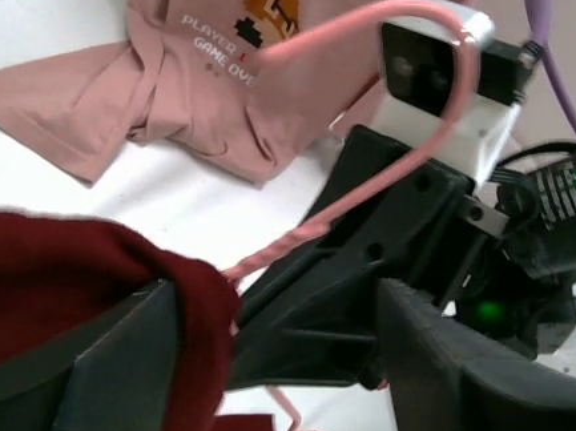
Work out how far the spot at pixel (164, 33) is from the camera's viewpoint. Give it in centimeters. Its depth is about 69.4 centimeters.
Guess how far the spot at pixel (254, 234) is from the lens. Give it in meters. It's about 0.630 meters away.
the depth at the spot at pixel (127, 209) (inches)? Roughly 22.4 inches.
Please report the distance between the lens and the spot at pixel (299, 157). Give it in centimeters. Around 72.8 centimeters.
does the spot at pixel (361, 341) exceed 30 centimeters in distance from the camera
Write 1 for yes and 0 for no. 0
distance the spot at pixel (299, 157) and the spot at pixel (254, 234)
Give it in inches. About 6.0 inches.
